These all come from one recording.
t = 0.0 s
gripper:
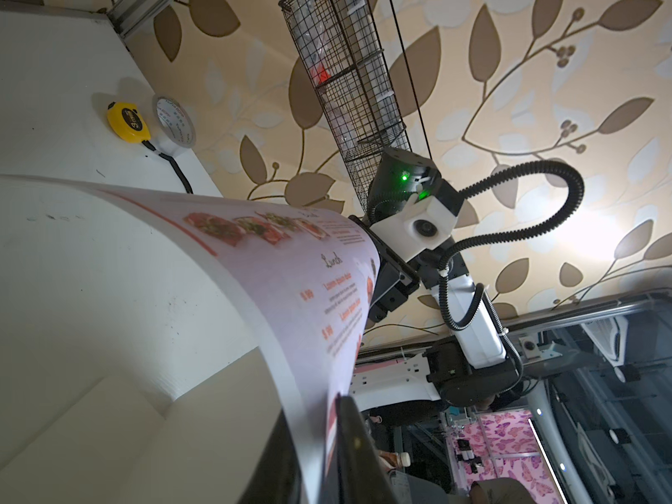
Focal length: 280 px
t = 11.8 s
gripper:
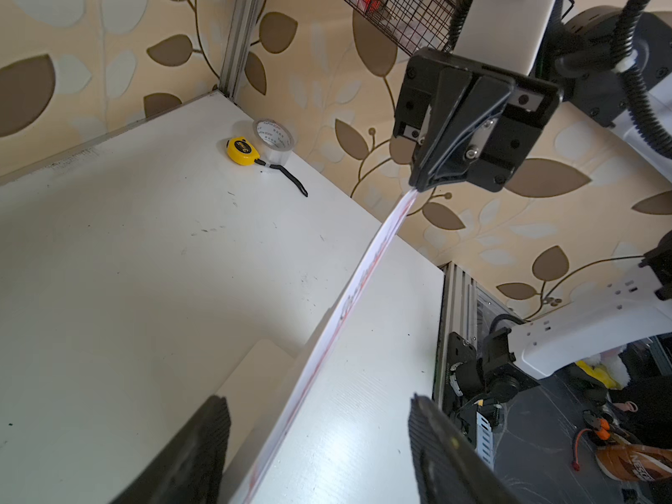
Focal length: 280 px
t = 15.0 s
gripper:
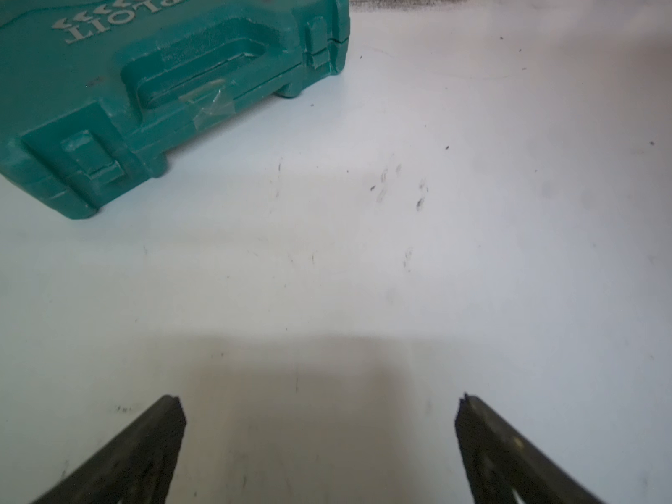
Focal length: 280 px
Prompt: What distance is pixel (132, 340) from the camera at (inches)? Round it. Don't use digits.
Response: Five inches.

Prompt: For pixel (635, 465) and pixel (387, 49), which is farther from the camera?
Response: Pixel (387, 49).

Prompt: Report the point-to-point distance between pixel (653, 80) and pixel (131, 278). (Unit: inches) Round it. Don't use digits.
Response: Seventeen inches.

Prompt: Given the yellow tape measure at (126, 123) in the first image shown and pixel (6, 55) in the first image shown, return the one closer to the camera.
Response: Pixel (6, 55) in the first image shown.

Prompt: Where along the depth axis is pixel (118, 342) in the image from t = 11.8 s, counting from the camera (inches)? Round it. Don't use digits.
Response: Thirteen inches.

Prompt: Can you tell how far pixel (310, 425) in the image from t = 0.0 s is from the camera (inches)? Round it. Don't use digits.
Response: Three inches.

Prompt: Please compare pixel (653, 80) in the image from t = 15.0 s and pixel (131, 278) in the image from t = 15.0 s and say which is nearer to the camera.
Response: Pixel (131, 278) in the image from t = 15.0 s.

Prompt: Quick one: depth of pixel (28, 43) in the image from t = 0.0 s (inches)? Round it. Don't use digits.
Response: Fourteen inches.

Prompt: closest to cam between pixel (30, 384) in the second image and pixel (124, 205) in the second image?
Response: Pixel (30, 384) in the second image.

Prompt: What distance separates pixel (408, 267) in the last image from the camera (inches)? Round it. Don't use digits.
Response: Six inches.

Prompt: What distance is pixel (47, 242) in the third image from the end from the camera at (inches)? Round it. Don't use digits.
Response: Twelve inches.

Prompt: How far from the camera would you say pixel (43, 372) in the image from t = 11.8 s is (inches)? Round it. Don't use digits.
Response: Eleven inches.

